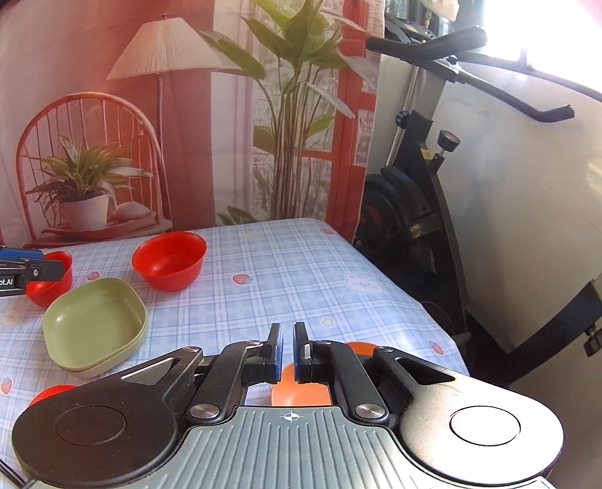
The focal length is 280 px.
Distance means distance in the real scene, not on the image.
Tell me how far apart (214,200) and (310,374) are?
2.039 feet

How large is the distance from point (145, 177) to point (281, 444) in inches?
25.79

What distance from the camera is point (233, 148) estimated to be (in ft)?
1.932

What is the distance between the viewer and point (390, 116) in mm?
817

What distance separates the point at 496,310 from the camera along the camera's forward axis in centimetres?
70.8

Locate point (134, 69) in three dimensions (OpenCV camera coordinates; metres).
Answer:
(-0.312, -0.394, 0.409)

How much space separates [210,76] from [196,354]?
0.581 m

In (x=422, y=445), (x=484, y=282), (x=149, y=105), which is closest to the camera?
(x=422, y=445)

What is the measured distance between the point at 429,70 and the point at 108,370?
82.7 centimetres

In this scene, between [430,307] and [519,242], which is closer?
[430,307]

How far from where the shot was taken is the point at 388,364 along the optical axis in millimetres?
77

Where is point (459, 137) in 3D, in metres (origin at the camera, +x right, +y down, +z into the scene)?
(0.590, -0.431, 0.771)

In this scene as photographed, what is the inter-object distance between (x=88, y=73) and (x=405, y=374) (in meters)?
0.688

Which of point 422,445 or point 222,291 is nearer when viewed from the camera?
point 422,445

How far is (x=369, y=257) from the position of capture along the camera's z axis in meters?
0.866

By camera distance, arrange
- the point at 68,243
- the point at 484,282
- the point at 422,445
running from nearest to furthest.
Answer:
1. the point at 422,445
2. the point at 68,243
3. the point at 484,282

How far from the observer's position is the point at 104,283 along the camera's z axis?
14.01 inches

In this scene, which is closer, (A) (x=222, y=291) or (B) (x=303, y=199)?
(A) (x=222, y=291)

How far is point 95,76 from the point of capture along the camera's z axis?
0.384m

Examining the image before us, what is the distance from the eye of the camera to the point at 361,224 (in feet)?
3.039

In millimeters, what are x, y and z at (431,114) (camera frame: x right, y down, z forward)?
(362, -372, 574)

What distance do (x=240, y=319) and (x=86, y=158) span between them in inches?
20.19

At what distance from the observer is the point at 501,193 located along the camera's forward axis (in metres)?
0.655
